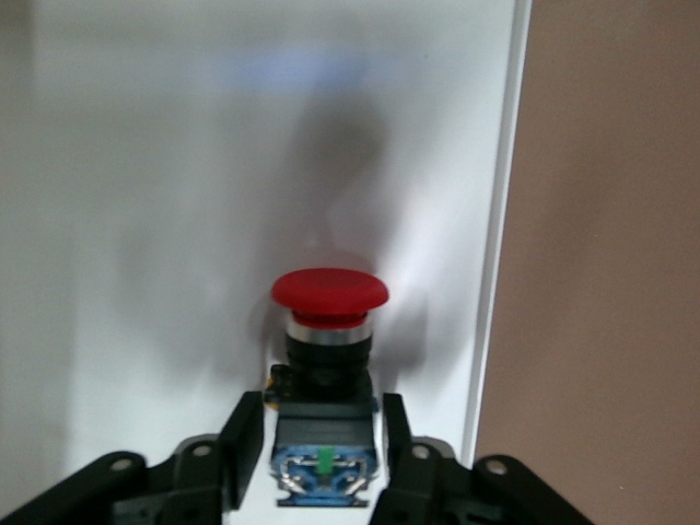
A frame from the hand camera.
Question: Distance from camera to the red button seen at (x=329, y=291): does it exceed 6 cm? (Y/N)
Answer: Y.

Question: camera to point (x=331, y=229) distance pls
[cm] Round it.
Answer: 17

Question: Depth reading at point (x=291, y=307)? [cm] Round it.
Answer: 13

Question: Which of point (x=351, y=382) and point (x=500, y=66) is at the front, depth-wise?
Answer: point (x=351, y=382)

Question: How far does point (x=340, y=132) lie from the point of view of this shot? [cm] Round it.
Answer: 16

